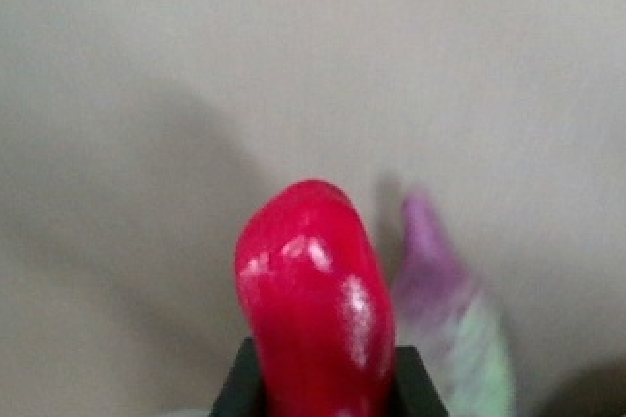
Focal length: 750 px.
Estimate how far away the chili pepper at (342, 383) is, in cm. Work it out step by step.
Physical span ≈ 2.2 cm
Edge pixels: (266, 390), (390, 380)
Apparent span = √((390 - 266)² + (390 - 380)²) = 124 px
Depth = focal length × physical span / apparent span = 750 × 2.2 / 124 = 13.3 cm
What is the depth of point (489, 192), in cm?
22.3
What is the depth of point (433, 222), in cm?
22.0
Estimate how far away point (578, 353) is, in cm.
23.2
